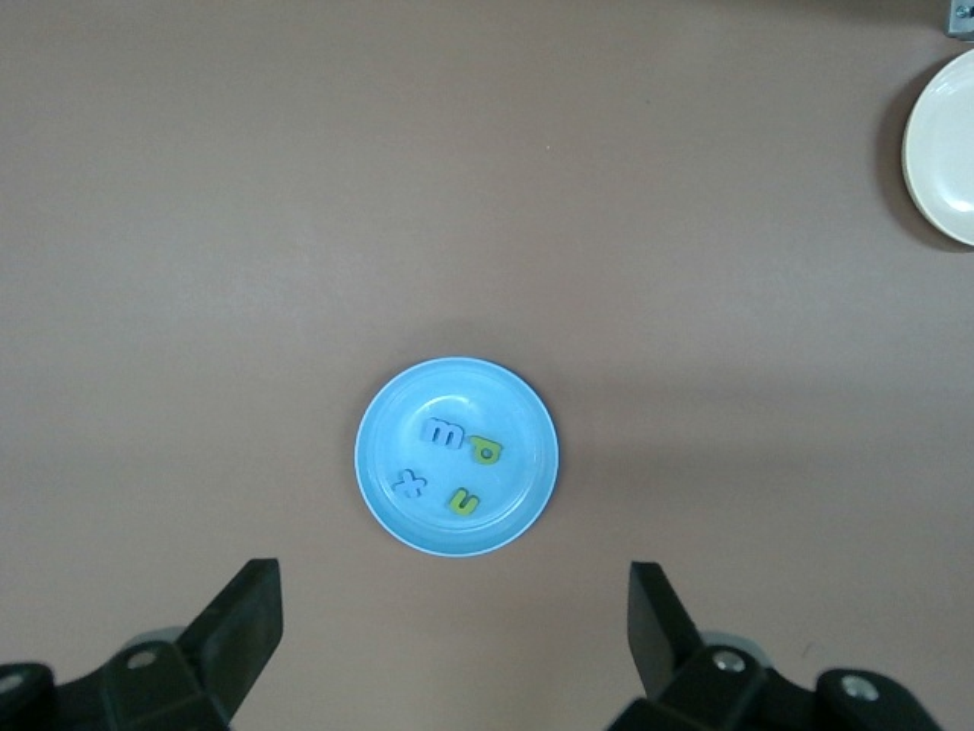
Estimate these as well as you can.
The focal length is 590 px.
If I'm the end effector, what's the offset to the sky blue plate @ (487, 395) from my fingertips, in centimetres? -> right 0.5, then up 0.1, then forward 43.5
